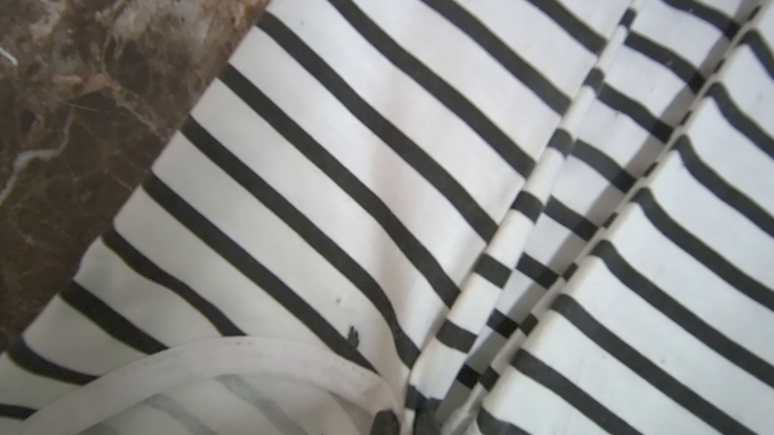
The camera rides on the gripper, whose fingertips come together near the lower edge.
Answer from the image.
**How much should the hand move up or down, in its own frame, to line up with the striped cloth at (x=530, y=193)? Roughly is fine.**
0.05 m up

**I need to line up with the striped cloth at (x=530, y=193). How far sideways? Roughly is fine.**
0.04 m right

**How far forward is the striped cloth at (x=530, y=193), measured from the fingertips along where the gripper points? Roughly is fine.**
about 0.03 m

